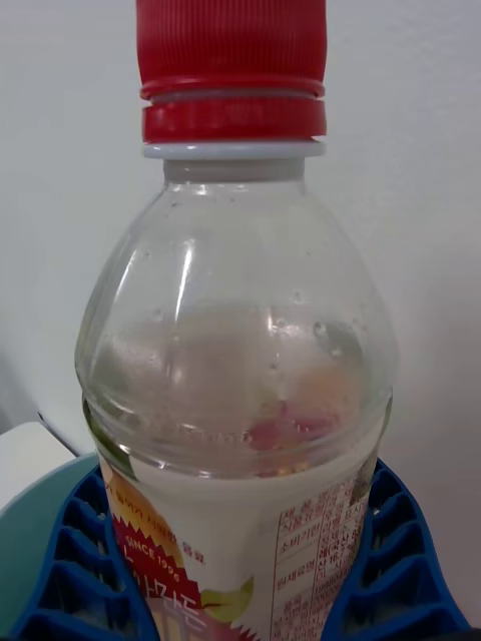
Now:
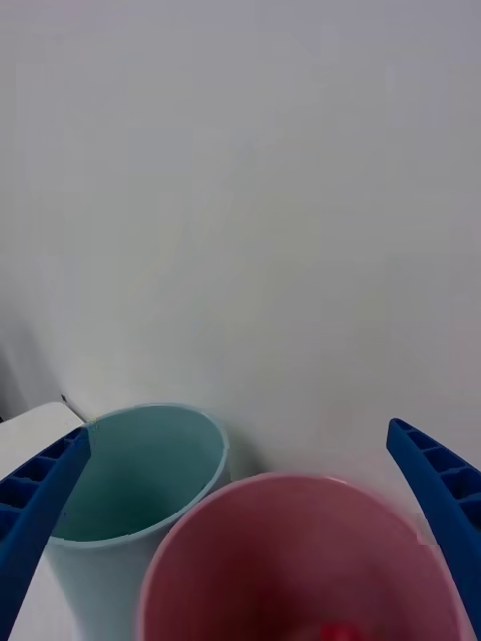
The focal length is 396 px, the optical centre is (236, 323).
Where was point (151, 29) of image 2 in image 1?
out of view
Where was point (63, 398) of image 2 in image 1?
[41, 417]
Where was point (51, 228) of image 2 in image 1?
out of view
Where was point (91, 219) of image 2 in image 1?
[36, 232]
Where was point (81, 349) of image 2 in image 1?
[48, 370]
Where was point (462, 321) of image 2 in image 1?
out of view
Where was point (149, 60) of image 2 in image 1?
[68, 33]
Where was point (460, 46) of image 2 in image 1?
out of view
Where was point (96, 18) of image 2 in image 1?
out of view
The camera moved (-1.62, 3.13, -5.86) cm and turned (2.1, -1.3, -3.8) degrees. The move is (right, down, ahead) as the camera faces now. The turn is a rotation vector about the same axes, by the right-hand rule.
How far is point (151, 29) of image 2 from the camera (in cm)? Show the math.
Same point in image 1: out of view, so can't triangulate
Depth by eye ≈ 28.1 cm
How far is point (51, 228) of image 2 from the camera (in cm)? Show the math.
Same point in image 1: out of view, so can't triangulate
Depth by eye ≈ 56.1 cm
